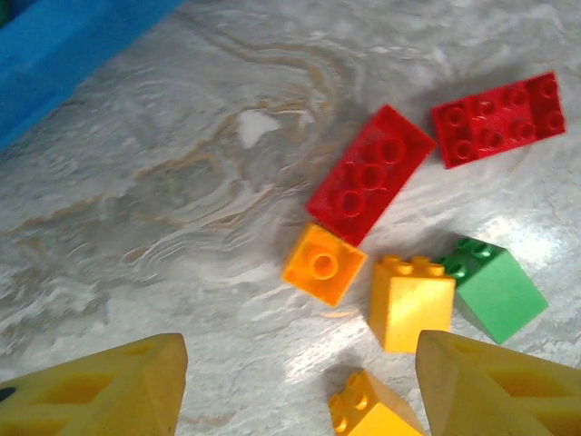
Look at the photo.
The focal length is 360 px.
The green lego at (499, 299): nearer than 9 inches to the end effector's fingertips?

yep

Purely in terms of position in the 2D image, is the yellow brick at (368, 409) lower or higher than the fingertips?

lower

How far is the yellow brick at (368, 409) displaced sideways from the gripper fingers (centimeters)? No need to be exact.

right 3 centimeters

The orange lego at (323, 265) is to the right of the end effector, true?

yep

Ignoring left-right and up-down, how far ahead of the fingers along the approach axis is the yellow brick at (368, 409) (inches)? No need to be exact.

2 inches

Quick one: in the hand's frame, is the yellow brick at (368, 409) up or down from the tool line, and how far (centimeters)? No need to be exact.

down 9 centimeters

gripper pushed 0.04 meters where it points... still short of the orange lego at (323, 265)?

yep

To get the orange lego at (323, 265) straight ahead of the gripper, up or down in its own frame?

down

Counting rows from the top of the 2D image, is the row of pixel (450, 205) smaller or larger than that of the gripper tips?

smaller

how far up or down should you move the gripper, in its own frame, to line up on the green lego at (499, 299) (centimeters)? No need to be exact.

down 4 centimeters

